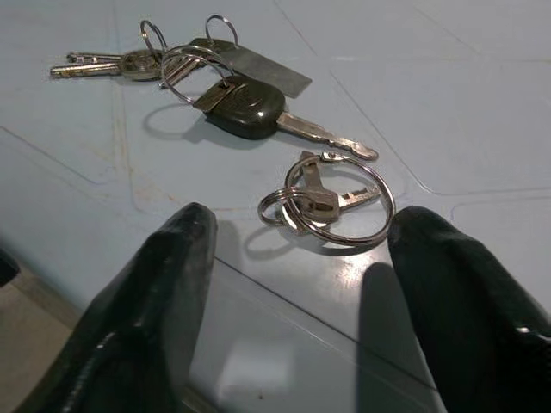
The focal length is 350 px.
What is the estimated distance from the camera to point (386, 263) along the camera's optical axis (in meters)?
0.11

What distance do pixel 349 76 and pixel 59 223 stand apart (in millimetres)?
145

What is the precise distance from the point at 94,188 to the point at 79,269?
0.03 m

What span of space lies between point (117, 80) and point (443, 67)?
0.17 metres

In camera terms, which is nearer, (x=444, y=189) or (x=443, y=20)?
(x=444, y=189)

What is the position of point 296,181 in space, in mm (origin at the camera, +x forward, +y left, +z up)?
(131, -8, 7)

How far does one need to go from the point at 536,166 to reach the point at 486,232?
53mm

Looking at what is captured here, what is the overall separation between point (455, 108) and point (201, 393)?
16.5 centimetres

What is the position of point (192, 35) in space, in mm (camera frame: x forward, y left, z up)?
(190, 45, 89)

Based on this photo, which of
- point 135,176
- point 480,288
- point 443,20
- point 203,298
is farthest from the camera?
point 443,20

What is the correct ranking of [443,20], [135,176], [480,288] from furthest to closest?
[443,20] → [135,176] → [480,288]

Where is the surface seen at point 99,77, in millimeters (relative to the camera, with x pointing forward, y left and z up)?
(159, 80, 56)

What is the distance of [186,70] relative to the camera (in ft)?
0.56

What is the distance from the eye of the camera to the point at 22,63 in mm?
159

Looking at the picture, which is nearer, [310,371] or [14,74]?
[310,371]

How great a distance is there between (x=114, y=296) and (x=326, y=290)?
61mm

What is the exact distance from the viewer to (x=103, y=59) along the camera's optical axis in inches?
6.48

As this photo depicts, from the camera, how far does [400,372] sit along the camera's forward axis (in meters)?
0.09

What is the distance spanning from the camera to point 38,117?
0.459ft

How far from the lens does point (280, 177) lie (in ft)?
0.44

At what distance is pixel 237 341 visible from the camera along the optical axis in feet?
0.30

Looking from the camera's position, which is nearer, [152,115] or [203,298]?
[203,298]

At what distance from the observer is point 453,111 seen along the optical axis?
0.17m
